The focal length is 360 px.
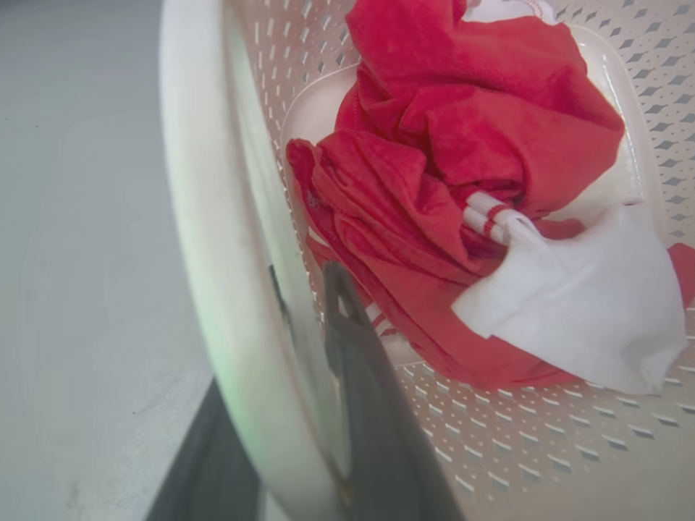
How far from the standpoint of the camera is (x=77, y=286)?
24.1cm

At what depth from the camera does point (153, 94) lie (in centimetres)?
24.3

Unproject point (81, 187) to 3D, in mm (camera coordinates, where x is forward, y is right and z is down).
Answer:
(238, -193, -53)

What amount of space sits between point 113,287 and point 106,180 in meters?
0.08

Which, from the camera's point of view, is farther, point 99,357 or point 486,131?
point 99,357

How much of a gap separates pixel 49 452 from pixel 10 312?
4.27 inches

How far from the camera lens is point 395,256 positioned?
17.6 cm

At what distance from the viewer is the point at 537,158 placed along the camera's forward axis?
0.527 ft

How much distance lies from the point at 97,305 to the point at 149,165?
0.360ft

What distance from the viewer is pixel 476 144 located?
160mm

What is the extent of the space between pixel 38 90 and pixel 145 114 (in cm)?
8.1

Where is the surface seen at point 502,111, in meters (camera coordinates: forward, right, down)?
(0.160, 0.069, -0.066)

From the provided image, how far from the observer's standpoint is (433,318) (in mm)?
173

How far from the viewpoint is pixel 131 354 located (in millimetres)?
249

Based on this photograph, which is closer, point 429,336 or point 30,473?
point 429,336

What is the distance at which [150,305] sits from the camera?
25.1cm

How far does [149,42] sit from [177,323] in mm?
209

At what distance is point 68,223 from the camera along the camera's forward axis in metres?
0.24

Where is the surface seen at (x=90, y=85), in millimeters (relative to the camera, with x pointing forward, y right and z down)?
(236, -187, -128)

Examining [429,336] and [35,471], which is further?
[35,471]

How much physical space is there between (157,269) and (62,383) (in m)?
0.11
